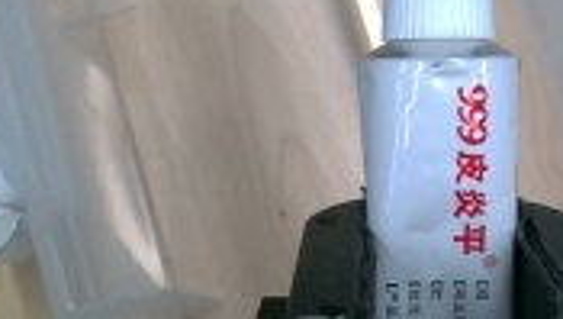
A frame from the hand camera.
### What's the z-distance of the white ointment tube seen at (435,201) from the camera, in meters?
~0.088 meters

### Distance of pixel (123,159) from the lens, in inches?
~10.8 inches

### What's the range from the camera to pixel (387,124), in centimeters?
~8.9 centimeters

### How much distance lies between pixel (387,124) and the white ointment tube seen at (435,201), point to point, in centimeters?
~1.2 centimeters

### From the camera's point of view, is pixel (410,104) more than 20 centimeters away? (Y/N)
N

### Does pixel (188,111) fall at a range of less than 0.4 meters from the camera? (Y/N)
Y

